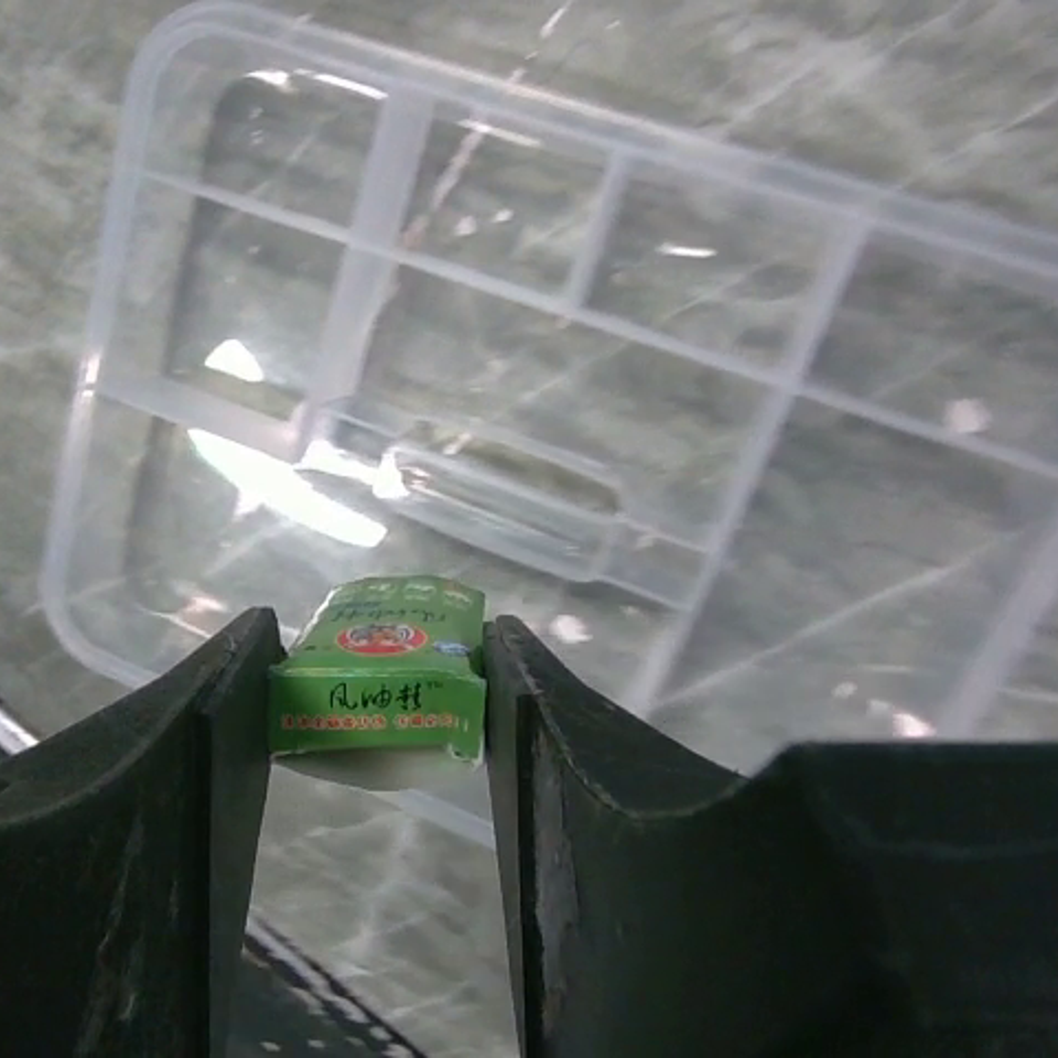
Prompt: When the green packet is moved to the lid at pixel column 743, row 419, does it go right or left in the photo?
(a) left (b) right
Response: (b)

Prompt: Is the green packet too broad to fit between fingers with a 4 cm opening?
(a) No (b) Yes
Response: (a)

Prompt: If the robot picked up the lid and set it down at the green packet, would the object move farther from the camera or closer to the camera?
(a) closer (b) farther
Response: (a)

Prompt: The green packet is the goal: which vertical direction on screen gets the lid there?
(a) up (b) down
Response: (b)

